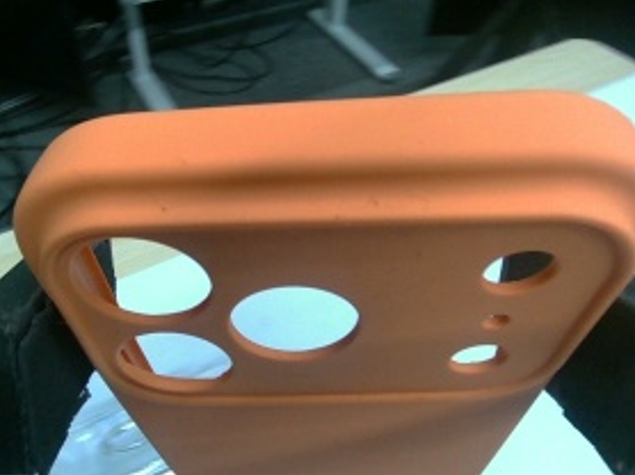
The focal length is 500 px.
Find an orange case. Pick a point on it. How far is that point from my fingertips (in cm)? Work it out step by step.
Where the fingertips would meet: at (304, 252), depth ≈ 11.4 cm
Orange case: at (350, 288), depth ≈ 5.9 cm
Ahead = object depth - fingertip depth = 5.9 - 11.4 = -5.5 cm
Right of the fingertips ≈ 0.1 cm
Down from the fingertips ≈ 0.1 cm
Straight-line distance = √(ahead² + right² + down²) = √((-5.5)² + 0.1² + 0.1²) = 5.5 cm
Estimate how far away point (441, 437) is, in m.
0.087
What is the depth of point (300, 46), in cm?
182.1
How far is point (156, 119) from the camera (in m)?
0.055
